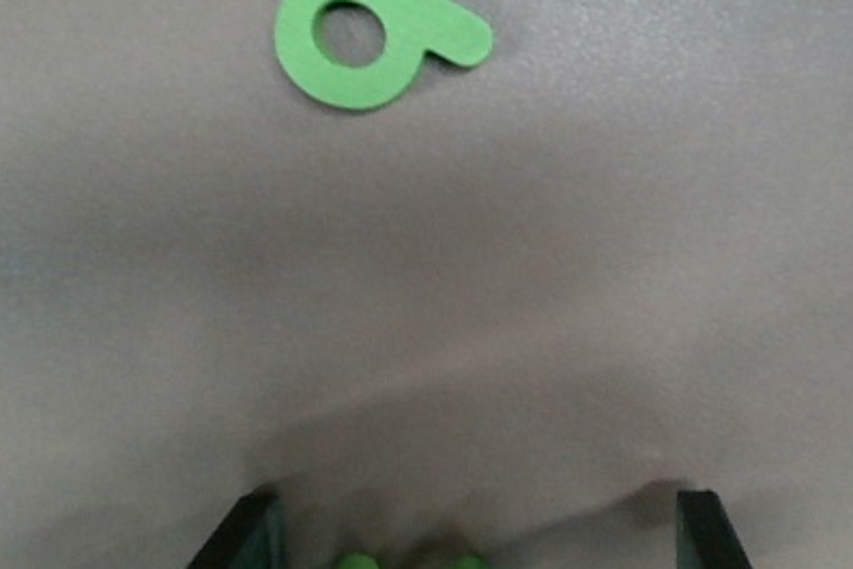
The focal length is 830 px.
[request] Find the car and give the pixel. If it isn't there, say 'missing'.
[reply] missing
